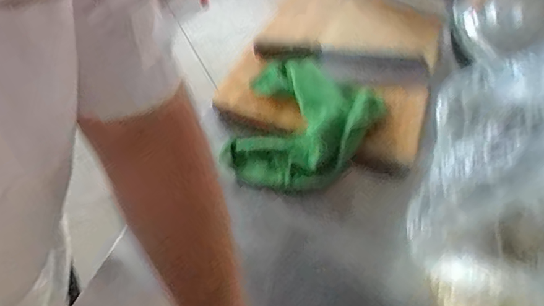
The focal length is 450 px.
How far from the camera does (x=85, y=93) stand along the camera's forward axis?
292 millimetres

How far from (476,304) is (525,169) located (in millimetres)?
155

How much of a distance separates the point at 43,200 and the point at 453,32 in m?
0.837

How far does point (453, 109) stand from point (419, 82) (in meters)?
0.089

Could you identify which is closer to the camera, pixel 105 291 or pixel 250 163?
pixel 105 291

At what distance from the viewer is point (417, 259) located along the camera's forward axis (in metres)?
0.539

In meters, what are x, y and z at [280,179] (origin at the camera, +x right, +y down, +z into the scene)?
(0.012, 0.038, 0.634)

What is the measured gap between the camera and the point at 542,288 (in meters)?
0.455

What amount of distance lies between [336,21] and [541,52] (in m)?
0.470

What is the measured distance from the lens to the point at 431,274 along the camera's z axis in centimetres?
52.2

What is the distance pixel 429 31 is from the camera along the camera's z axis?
895mm

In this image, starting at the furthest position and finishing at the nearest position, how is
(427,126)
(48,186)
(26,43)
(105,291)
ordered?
1. (427,126)
2. (105,291)
3. (48,186)
4. (26,43)

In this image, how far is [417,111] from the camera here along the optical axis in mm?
712

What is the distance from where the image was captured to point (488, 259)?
0.495 metres

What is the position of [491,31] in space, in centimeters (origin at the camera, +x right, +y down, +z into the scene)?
(42.7, -23.6, 89.5)

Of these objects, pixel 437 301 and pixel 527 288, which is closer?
pixel 527 288

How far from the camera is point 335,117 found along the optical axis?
0.648m

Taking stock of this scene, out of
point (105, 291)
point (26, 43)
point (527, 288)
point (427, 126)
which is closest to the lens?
point (26, 43)

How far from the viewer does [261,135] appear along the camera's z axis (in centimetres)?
66.2

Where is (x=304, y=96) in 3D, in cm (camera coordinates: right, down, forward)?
(4.9, -8.4, 67.9)

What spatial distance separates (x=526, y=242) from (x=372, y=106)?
29.8 centimetres

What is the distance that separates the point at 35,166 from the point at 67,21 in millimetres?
95

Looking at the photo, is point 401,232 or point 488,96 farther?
point 488,96
